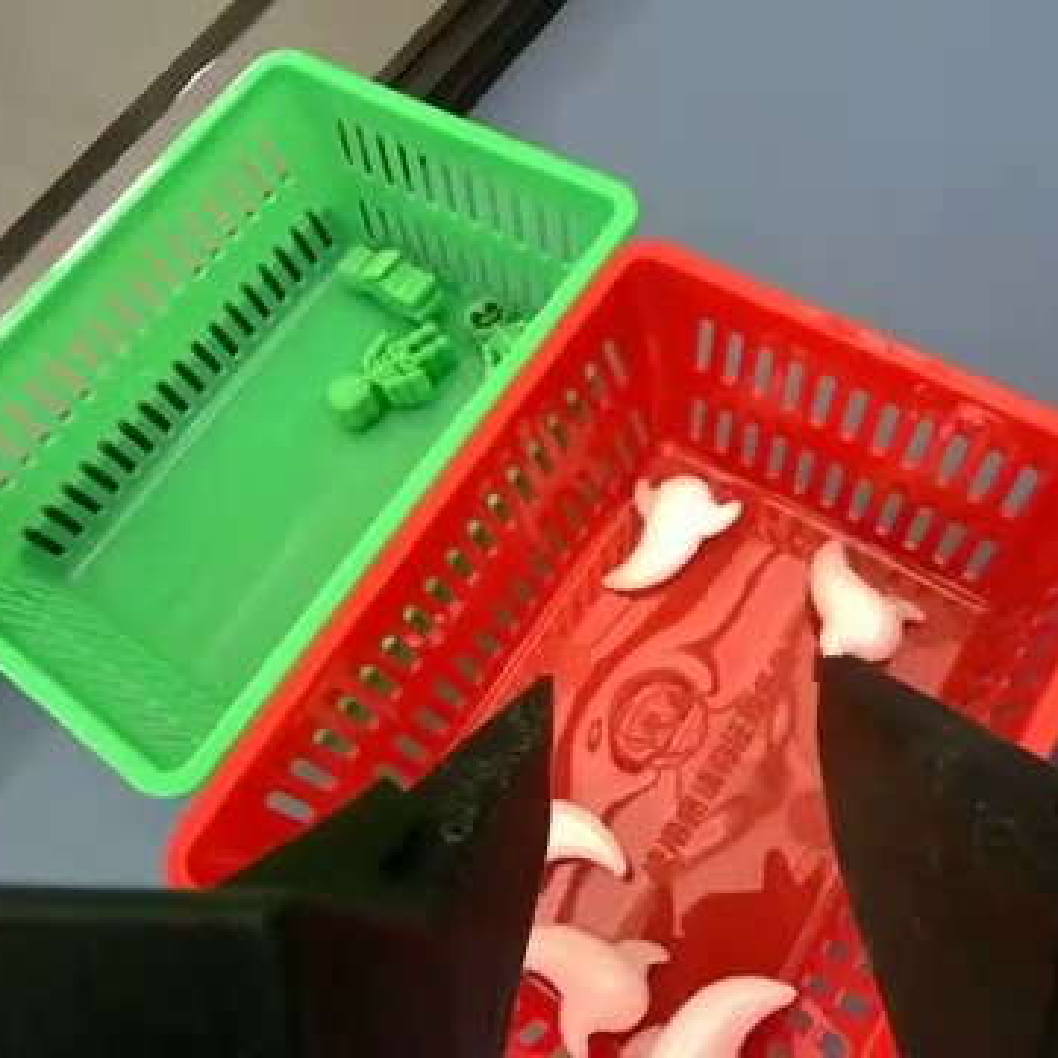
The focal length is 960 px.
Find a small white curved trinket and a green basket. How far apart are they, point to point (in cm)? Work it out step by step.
Small white curved trinket: at (680, 512), depth ≈ 21.7 cm
Green basket: at (127, 504), depth ≈ 24.8 cm
Gap in the image plane ≈ 14.1 cm
Depth gap = 24.8 − 21.7 = 3.1 cm
Total distance = √(gap in the image plane² + depth gap²) = √(14.1² + 3.1²) = 14.4 cm
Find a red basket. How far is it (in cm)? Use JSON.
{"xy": [695, 377], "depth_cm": 21.2}
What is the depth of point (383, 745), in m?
0.19
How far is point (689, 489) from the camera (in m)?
0.22
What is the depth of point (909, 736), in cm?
8.2
